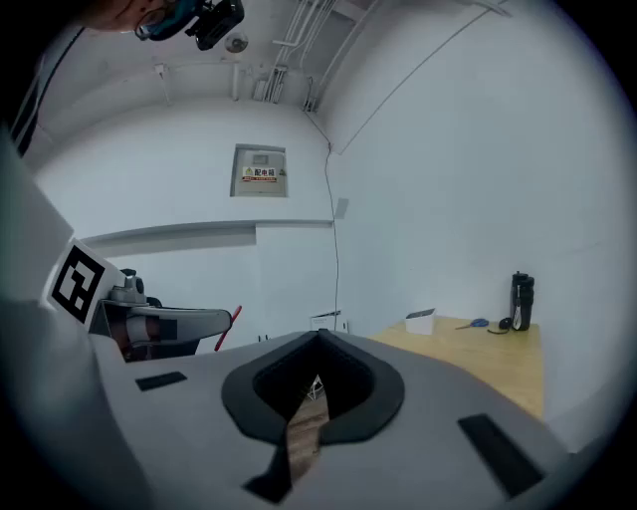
What's the distance to the box at <420, 320> from the camera position, in inches?
18.6 inches

Estimate the true distance between the box at <420, 320> and point <397, 279>. (in inches)
15.5 inches

Quick one: point <230, 192> nearer the lens than point <391, 182>?
No

hey which is further back, point <239, 375> or point <342, 242>
Point <342, 242>

Please report the distance between the lens and point <397, 279>. (in inches)
33.1 inches

How far does the camera sit from point <280, 155>, in inches?
48.4 inches

how far apart point <280, 155> and point <342, 242>
(in inches)
39.1 inches

